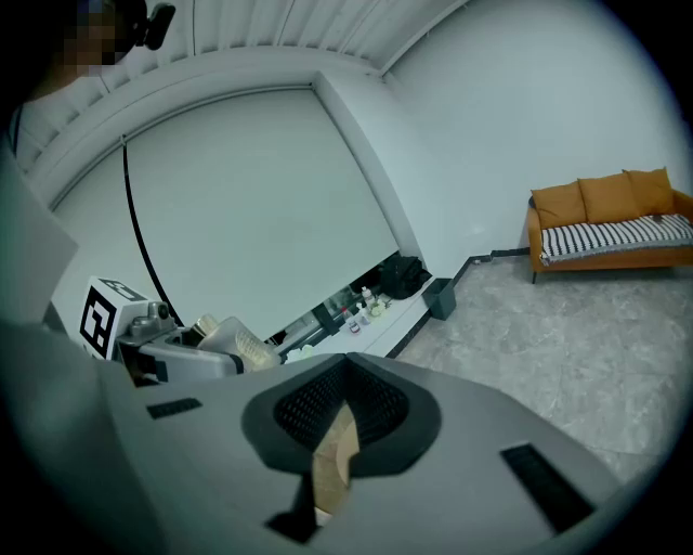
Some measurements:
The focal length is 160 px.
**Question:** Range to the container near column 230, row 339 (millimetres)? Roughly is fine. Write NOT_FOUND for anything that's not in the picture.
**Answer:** The container near column 230, row 339 sits about 130 millimetres away.

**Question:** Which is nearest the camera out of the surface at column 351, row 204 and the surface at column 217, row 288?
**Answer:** Should be the surface at column 217, row 288.

